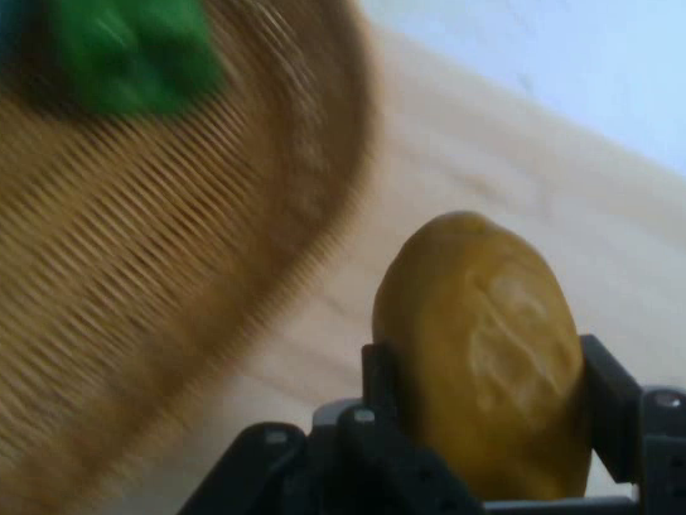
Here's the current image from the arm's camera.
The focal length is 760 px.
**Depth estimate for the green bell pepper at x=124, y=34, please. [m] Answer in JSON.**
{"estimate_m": 0.309}

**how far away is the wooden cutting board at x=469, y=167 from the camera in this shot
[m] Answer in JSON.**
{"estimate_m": 0.408}

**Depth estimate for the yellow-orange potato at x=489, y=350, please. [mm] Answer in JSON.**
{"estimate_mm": 158}

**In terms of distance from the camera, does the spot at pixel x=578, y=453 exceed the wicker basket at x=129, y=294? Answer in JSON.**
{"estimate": false}

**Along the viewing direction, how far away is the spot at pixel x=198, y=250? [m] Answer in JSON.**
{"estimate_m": 0.341}

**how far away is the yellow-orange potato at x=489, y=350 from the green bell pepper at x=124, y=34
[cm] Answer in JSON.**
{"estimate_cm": 22.1}

